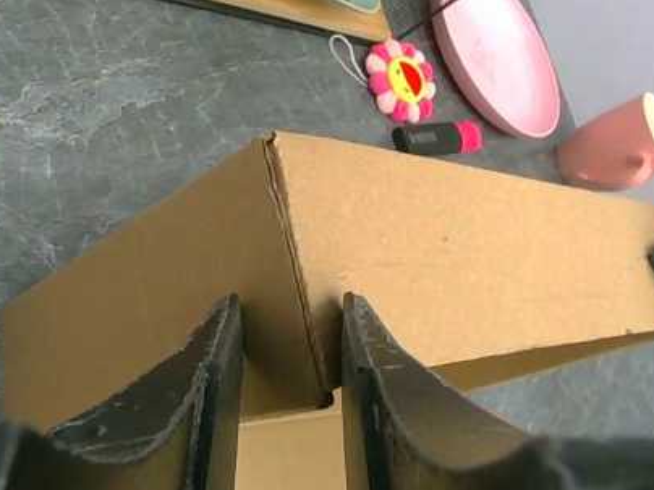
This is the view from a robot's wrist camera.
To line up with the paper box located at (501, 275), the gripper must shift right.
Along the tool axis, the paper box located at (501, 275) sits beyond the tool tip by 3.3cm.
